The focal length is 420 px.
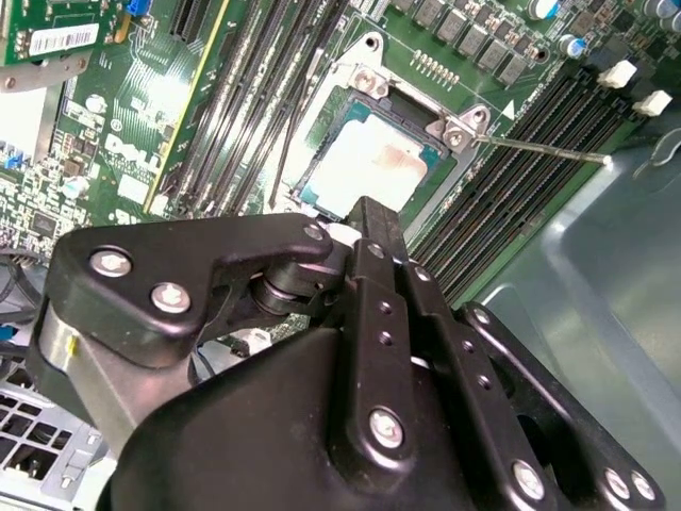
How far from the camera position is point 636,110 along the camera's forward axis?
168 mm

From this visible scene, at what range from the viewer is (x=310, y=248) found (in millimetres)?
110

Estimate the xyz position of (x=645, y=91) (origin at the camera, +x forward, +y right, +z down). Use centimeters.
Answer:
(16.2, 11.9, -6.3)

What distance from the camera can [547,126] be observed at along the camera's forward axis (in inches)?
7.20

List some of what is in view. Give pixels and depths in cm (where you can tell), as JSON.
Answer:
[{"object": "cpu", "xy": [367, 164], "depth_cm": 19.0}, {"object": "thin wire lever", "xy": [543, 149]}]

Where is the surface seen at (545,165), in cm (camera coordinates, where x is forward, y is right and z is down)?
(19.2, 9.4, -4.0)

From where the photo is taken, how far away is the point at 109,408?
2.60 inches

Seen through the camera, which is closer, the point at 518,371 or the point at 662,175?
the point at 518,371

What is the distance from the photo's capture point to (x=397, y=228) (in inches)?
6.17

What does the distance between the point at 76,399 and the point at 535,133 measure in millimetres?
193

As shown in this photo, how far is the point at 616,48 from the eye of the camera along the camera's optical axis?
162 mm

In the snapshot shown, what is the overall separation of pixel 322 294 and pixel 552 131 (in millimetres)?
135

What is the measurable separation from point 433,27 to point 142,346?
6.16 inches

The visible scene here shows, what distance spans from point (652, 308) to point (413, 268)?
0.090 m

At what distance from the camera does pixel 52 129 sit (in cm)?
19.4

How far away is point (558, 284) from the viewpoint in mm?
190

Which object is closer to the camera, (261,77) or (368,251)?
(368,251)

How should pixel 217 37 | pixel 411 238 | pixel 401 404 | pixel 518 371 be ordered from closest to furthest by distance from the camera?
1. pixel 401 404
2. pixel 518 371
3. pixel 217 37
4. pixel 411 238
